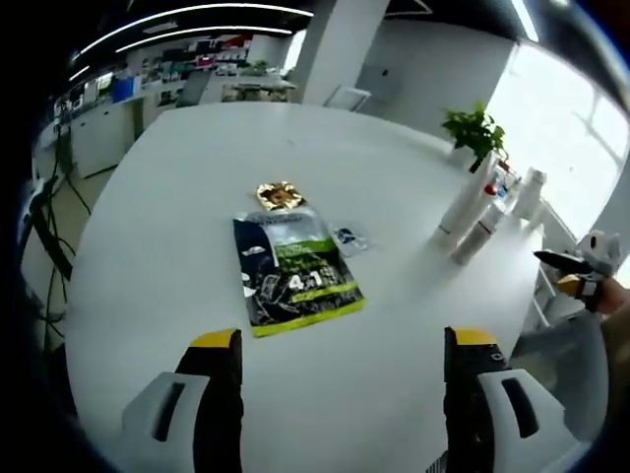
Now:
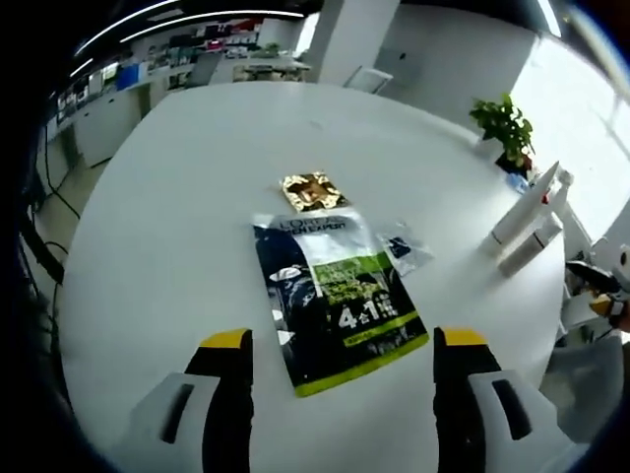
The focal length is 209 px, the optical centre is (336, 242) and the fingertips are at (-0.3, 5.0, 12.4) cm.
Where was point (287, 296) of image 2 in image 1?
[253, 265]
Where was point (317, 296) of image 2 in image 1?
[275, 265]
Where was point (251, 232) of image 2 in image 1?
[231, 224]
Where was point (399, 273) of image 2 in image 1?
[343, 254]
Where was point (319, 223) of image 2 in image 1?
[282, 218]
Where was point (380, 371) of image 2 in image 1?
[321, 324]
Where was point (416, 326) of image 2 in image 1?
[355, 294]
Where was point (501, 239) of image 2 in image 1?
[449, 230]
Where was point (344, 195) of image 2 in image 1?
[304, 199]
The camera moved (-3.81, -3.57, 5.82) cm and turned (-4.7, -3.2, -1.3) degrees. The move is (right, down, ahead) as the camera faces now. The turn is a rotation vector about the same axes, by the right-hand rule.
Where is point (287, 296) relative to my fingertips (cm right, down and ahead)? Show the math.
Same point in image 1: (253, 265)
Lens distortion: small
With the camera's turn undone = (253, 265) rotated by (4.7, 3.2, 1.3) degrees = (266, 246)
Shift in y = 246 − 296 = -50 px
Pixels from centre = 246 − 242 = 4 px
Depth = (focal length × move down − pixels from centre × move ahead) / shift = (209 × (-3.57) − 4 × 5.82) / (-50) = (-746.13 − 23.28) / (-50) = -769.41 / (-50) = 15.4 cm
Right of the camera ≈ -3.8 cm
Down from the camera ≈ 4.2 cm
From the fingertips = (right, down, depth) − fingertips = (-3.8, 4.2, 15.4) − (-0.3, 5.0, 12.4) = (-3.5, -0.8, 3.0) cm
Between the fingers? no
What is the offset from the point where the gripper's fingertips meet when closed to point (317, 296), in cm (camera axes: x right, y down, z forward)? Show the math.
Same point in image 1: (275, 265)
Lens distortion: small
With the camera's turn undone = (275, 265) rotated by (4.7, 3.2, 1.3) degrees = (287, 246)
Shift in y = 246 − 296 = -50 px
Pixels from centre = 246 − 242 = 4 px
Depth = (focal length × move down − pixels from centre × move ahead) / shift = (209 × (-3.57) − 4 × 5.82) / (-50) = (-746.13 − 23.28) / (-50) = -769.41 / (-50) = 15.4 cm
Right of the camera = (x − centre x) × depth / focal length = (317 − 336) × 15.4 / 209 = -1.4 cm
Down from the camera = (y − centre y) × depth / focal length = (296 − 242) × 15.4 / 209 = 4.0 cm
From the fingertips = (right, down, depth) − fingertips = (-1.4, 4.0, 15.4) − (-0.3, 5.0, 12.4) = (-1.1, -1.0, 3.0) cm
Between the fingers? no
